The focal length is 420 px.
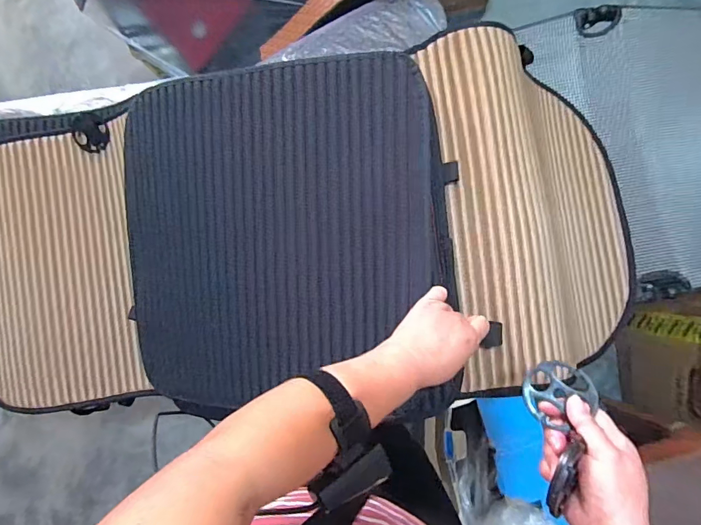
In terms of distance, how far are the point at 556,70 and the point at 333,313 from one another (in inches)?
24.70

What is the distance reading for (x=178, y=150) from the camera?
0.561 m

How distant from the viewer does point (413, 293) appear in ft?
1.601

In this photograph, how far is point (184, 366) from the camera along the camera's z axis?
1.888 feet

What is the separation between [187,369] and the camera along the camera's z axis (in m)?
0.571

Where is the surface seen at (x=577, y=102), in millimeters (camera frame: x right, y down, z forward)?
(405, -289, 798)

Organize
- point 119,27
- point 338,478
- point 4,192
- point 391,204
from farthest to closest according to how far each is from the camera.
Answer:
point 119,27
point 4,192
point 391,204
point 338,478

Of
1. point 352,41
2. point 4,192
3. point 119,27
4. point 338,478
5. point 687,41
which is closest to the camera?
point 338,478

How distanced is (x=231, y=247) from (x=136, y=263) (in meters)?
0.177

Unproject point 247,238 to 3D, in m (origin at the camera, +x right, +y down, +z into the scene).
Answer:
(-0.135, -0.032, 0.540)

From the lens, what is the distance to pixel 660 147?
793mm

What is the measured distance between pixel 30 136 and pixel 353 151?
2.092 ft

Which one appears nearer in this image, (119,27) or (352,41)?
(352,41)

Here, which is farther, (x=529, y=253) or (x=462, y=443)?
(x=462, y=443)

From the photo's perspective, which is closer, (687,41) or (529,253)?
(529,253)

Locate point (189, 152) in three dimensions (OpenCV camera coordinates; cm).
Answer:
(-22.1, -15.1, 55.9)

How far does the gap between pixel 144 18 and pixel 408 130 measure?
2.795ft

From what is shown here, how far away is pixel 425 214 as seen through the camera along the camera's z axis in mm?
502

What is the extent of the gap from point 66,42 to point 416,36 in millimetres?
1289

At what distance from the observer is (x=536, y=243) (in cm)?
56.0

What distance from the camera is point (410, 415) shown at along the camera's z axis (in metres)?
0.504

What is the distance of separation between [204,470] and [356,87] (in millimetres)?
456

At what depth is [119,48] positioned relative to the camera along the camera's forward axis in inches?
50.24
